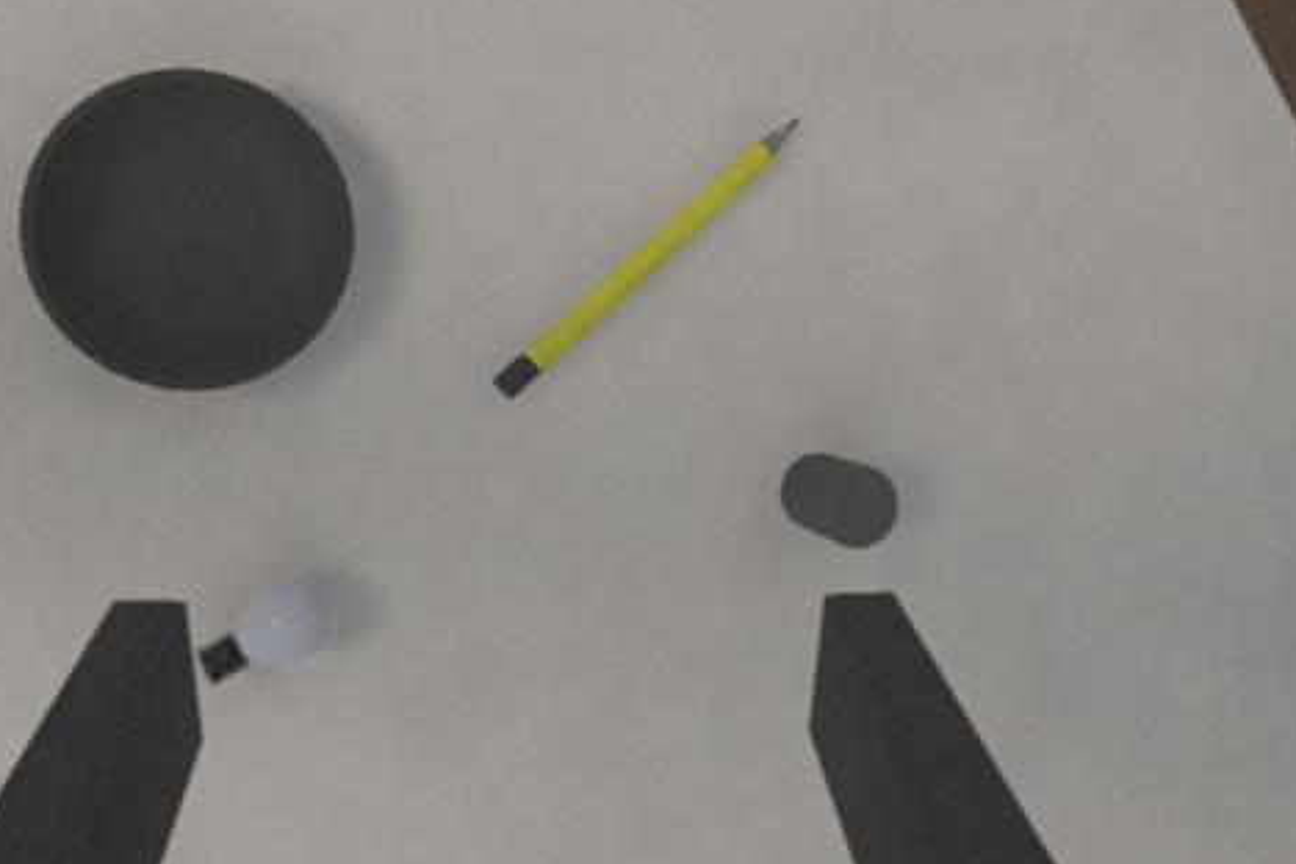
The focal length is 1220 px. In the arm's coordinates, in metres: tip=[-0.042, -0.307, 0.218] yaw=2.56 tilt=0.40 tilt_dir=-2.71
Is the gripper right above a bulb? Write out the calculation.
Bulb: pixel (272, 630)
Going straight down, the gripper lands at: (333, 418)
Error right in the image ~ -0.018 m
Error up in the image ~ -0.054 m
Image right, in the arm's axes = (cos(yaw), sin(yaw)) = (cos(2.56), sin(2.56)) = (-0.836, 0.549)
Image up, in the arm's axes = (-sin(yaw), cos(yaw)) = (-0.549, -0.836)
Move = error right * image right + error up * image up = -0.018 * (-0.836, 0.549) + (-0.054) * (-0.549, -0.836) = (0.045, 0.035) m
New position = tip + move = (-0.042, -0.307) + (0.045, 0.035) = (0.003, -0.272) m
Distance to move = sqrt(0.045**2 + 0.035**2) = 0.057 m
Lined up (within 0.02 m)? 0.057 >= 0.02, so no
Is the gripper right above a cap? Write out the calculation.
Cap: pixel (840, 499)
Going straight down, the gripper lands at: (333, 418)
Error right in the image ~ 0.146 m
Error up in the image ~ -0.025 m
Image right, in the arm's axes = (cos(yaw), sin(yaw)) = (cos(2.56), sin(2.56)) = (-0.836, 0.549)
Image up, in the arm's axes = (-sin(yaw), cos(yaw)) = (-0.549, -0.836)
Move = error right * image right + error up * image up = 0.146 * (-0.836, 0.549) + (-0.025) * (-0.549, -0.836) = (-0.108, 0.101) m
New position = tip + move = (-0.042, -0.307) + (-0.108, 0.101) = (-0.150, -0.206) m
Distance to move = sqrt((-0.108)**2 + 0.101**2) = 0.148 m
Lined up (within 0.02 m)? 0.148 >= 0.02, so no
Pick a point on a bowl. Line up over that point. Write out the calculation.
Bowl: pixel (186, 228)
Going straight down, the gripper lands at: (333, 418)
Error right in the image ~ -0.039 m
Error up in the image ~ 0.054 m
Image right, in the arm's axes = (cos(yaw), sin(yaw)) = (cos(2.56), sin(2.56)) = (-0.836, 0.549)
Image up, in the arm's axes = (-sin(yaw), cos(yaw)) = (-0.549, -0.836)
Move = error right * image right + error up * image up = -0.039 * (-0.836, 0.549) + 0.054 * (-0.549, -0.836) = (0.003, -0.067) m
New position = tip + move = (-0.042, -0.307) + (0.003, -0.067) = (-0.039, -0.374) m
Distance to move = sqrt(0.003**2 + (-0.067)**2) = 0.067 m
Lined up already (within 0.02 m)? 0.067 >= 0.02, so no
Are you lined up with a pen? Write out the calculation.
Pen: pixel (641, 264)
Going straight down, the gripper lands at: (333, 418)
Error right in the image ~ 0.090 m
Error up in the image ~ 0.045 m
Image right, in the arm's axes = (cos(yaw), sin(yaw)) = (cos(2.56), sin(2.56)) = (-0.836, 0.549)
Image up, in the arm's axes = (-sin(yaw), cos(yaw)) = (-0.549, -0.836)
Move = error right * image right + error up * image up = 0.090 * (-0.836, 0.549) + 0.045 * (-0.549, -0.836) = (-0.100, 0.012) m
New position = tip + move = (-0.042, -0.307) + (-0.100, 0.012) = (-0.142, -0.295) m
Distance to move = sqrt((-0.100)**2 + 0.012**2) = 0.101 m
Lined up (within 0.02 m)? 0.101 >= 0.02, so no
